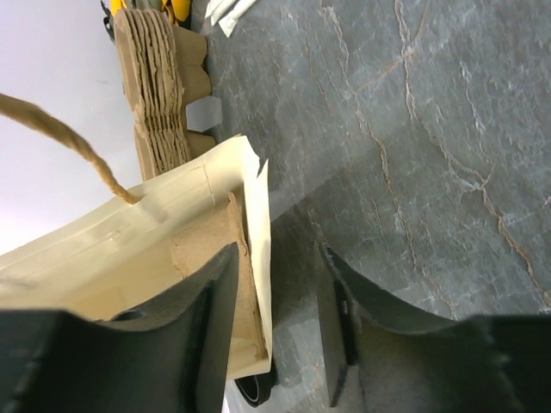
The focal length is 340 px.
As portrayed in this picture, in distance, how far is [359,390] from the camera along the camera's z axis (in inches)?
2.70

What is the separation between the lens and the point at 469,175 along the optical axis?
143 mm

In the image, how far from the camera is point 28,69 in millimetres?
568

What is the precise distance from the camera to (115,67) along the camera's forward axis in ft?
2.071

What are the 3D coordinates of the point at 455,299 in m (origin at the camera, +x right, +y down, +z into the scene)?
(0.085, 0.045, 0.163)

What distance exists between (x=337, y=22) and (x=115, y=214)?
0.160 meters

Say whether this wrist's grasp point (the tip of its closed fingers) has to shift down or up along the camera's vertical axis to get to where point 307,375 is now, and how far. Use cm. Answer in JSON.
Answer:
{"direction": "down", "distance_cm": 14.3}

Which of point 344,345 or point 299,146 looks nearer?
point 344,345

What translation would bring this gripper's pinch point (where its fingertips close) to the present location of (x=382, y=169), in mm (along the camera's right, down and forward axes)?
(58, -40, 36)

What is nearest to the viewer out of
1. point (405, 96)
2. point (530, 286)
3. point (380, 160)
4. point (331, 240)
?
point (530, 286)

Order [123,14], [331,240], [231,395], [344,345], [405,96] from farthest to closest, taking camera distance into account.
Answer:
[231,395]
[123,14]
[331,240]
[405,96]
[344,345]

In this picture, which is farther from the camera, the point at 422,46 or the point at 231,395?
the point at 231,395

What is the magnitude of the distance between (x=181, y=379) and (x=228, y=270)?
0.051 meters

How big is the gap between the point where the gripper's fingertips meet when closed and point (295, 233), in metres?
0.136

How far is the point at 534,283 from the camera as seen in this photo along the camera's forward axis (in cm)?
13.0

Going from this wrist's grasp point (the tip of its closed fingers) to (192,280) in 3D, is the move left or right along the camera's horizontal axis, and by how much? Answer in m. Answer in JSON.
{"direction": "left", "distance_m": 0.025}

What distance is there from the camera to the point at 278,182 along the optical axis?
11.41 inches

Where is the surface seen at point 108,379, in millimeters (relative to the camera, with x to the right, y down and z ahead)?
(-22, 22, 42)

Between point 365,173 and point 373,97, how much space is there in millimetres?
43

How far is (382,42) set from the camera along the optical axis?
167 millimetres

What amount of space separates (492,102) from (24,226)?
66.3 cm

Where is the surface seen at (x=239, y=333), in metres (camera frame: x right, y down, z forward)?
(-0.022, 0.066, 0.178)

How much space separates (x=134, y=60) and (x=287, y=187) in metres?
0.188

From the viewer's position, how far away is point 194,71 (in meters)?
0.354

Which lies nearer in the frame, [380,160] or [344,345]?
[344,345]

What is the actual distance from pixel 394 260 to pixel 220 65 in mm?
263

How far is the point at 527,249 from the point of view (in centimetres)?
13.0
